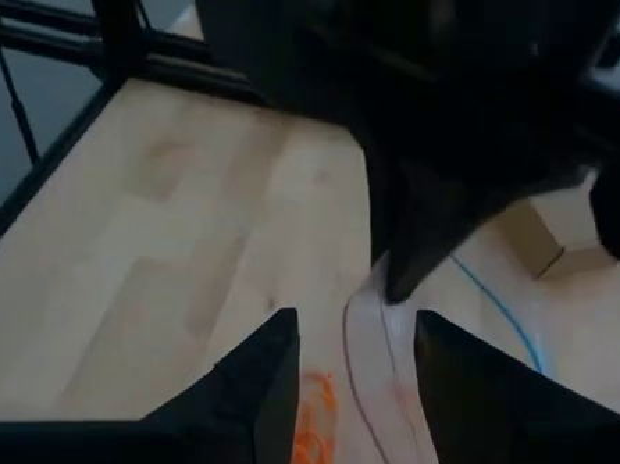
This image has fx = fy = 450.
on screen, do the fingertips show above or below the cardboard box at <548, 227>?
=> Below
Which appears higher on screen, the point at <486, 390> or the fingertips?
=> The fingertips
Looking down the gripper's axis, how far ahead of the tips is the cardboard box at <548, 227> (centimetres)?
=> 28.2 cm
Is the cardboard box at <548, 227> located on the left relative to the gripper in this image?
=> No
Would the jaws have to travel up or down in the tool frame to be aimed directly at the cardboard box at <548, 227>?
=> Down
